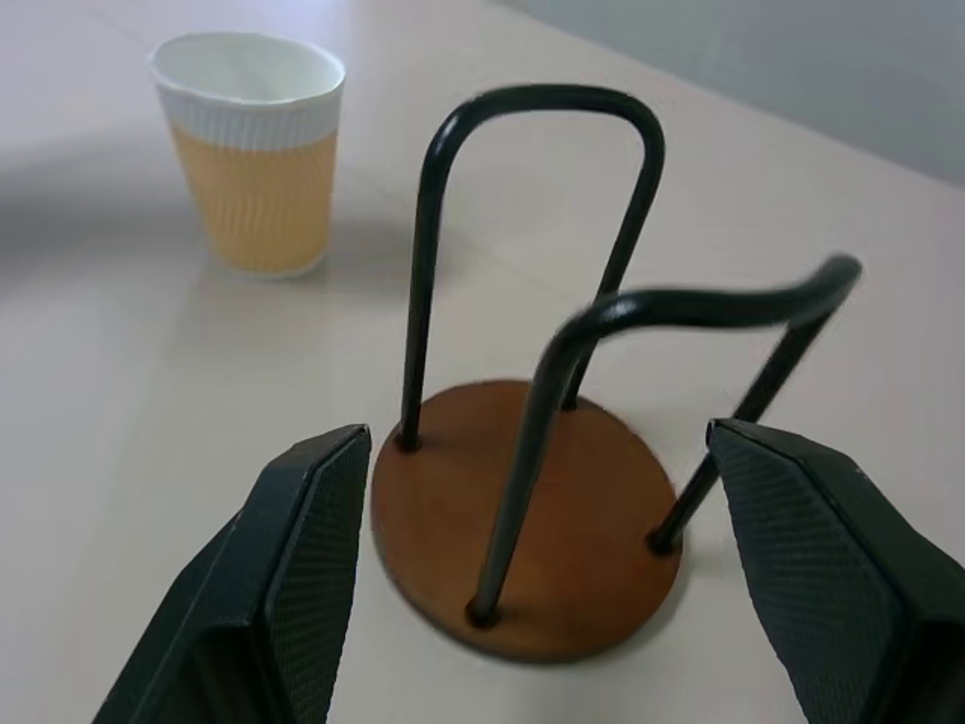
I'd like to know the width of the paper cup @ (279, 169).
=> ~62 mm
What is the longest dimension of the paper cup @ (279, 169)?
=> ~101 mm
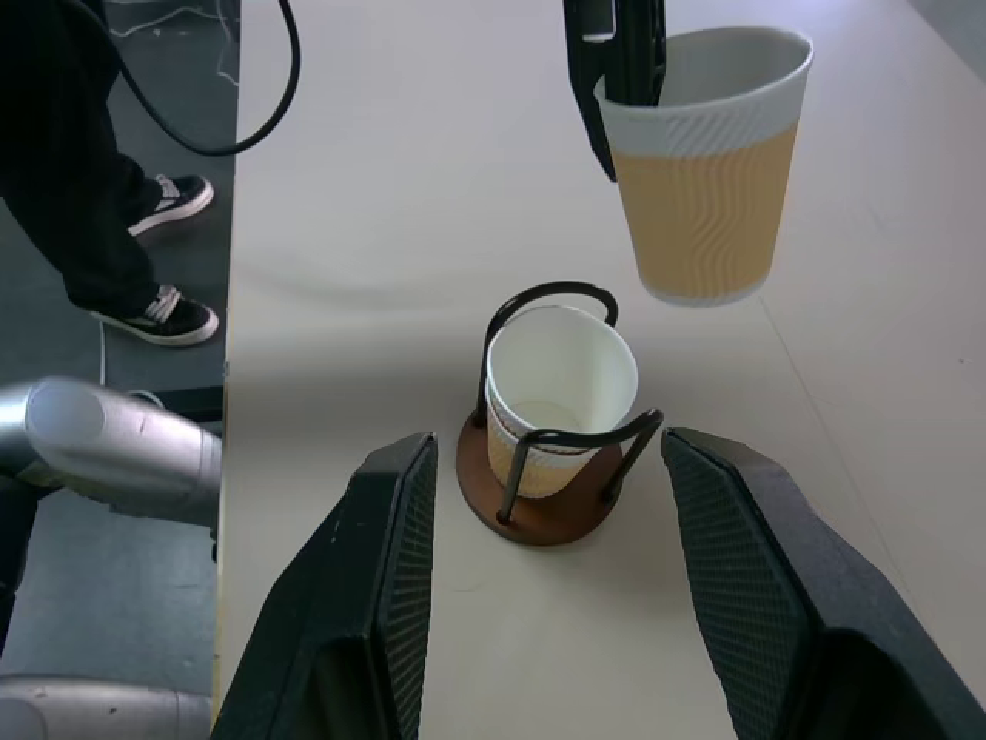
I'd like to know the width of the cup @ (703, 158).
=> ~68 mm
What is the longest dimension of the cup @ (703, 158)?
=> ~105 mm
